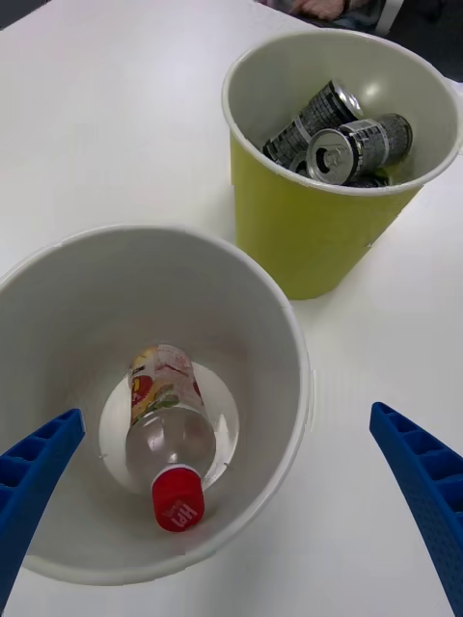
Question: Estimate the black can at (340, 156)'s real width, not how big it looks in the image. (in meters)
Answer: 0.047 metres

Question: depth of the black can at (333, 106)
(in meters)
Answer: 0.377 metres

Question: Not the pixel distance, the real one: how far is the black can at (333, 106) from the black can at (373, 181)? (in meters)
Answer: 0.089 metres

